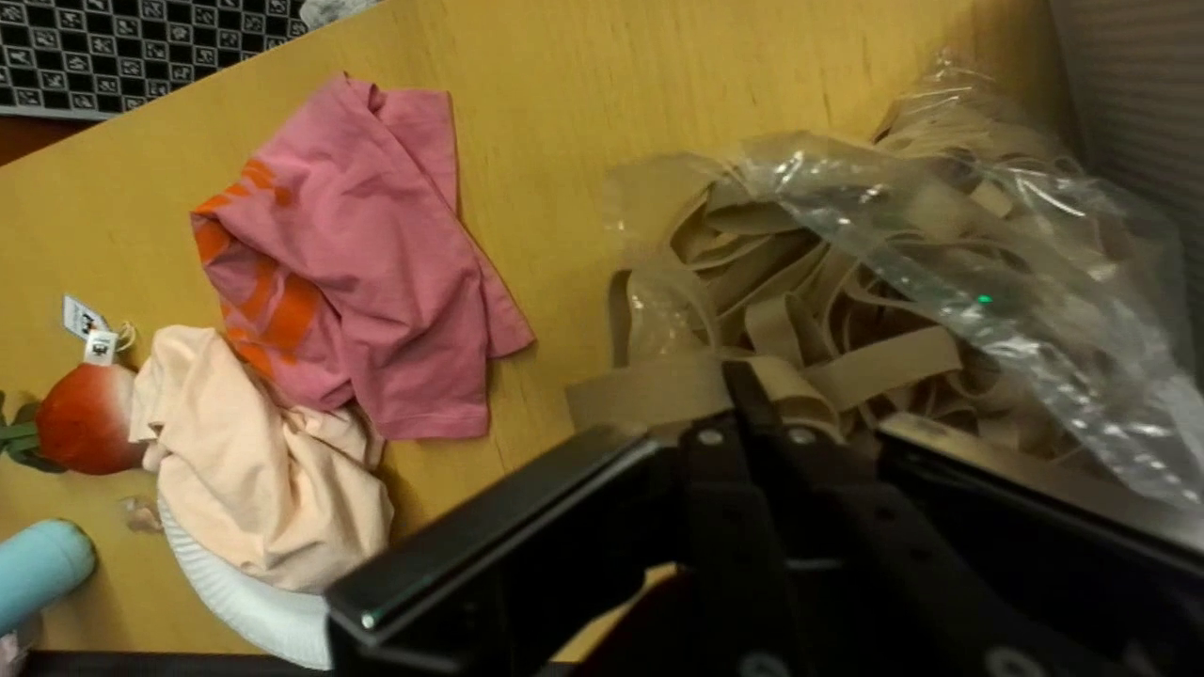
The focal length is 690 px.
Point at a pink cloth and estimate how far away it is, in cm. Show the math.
Position in the image: (370, 308)
Endpoints: (300, 108), (416, 437)
Apparent span = sqrt((416 - 300)**2 + (437 - 108)**2) = 349 px
Real span ~ 20.9 cm
Distance from the camera = focal length * real span / apparent span = 690 * 20.9 / 349 = 41.3 cm
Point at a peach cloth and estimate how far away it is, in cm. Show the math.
Position in the image: (274, 495)
Endpoints: (206, 548), (291, 406)
Apparent span = sqrt((291 - 206)**2 + (548 - 406)**2) = 165 px
Real span ~ 10.8 cm
Distance from the camera = focal length * real span / apparent span = 690 * 10.8 / 165 = 45.2 cm
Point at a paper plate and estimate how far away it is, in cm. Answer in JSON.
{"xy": [277, 617], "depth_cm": 57.9}
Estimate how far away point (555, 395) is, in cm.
43.2
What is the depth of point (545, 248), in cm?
40.0
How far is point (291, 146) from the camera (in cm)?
40.4
